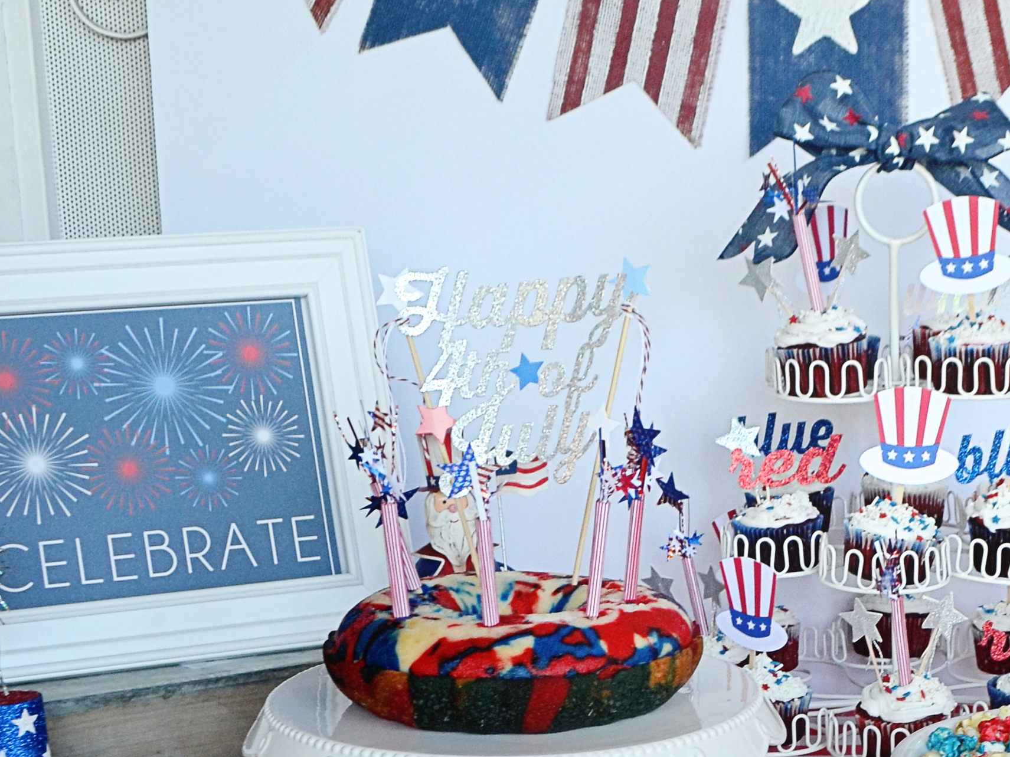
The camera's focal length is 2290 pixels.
**I need to know which of the marbled red white blue bundt cake and the surface at (302, 254) is farther from the camera.**
The surface at (302, 254) is the farther one.

**Range to the surface at (667, 660)?**
Around 1.46m.

**The tiered cupcake stand @ (926, 565) closer than 0.9m to the lens?**
no

**Find the distance between the surface at (791, 526) and the camera.**
1.67m, roughly.

**how far is it the marbled red white blue bundt cake @ (511, 655) to the tiered cupcake stand @ (926, 565)**
Looks like 0.35m.

**Please report the distance between the lens and the surface at (366, 350).**
Approximately 1.71m.

**What's the as-the-crow-flies distance from the surface at (366, 350) to the surface at (302, 254)?**
About 0.08m apart.

